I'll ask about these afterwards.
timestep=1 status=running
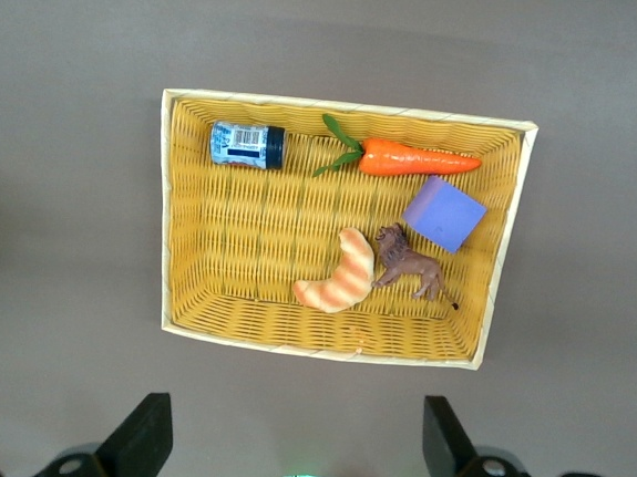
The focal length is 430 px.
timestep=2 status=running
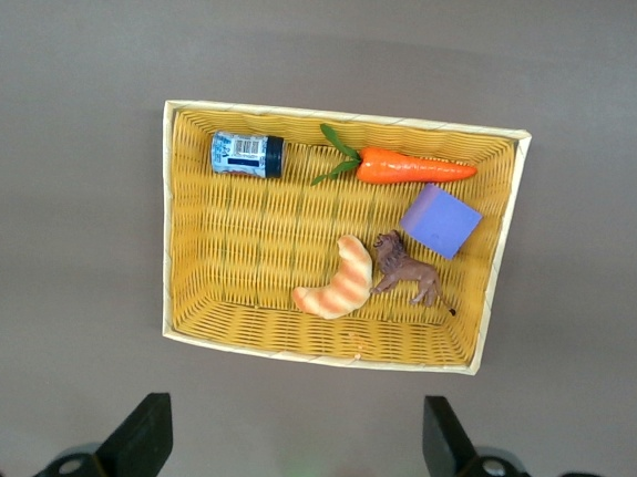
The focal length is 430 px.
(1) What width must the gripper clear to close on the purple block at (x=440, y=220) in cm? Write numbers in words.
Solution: eight centimetres
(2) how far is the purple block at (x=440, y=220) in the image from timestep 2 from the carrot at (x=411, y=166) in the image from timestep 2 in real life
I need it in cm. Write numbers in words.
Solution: seven centimetres
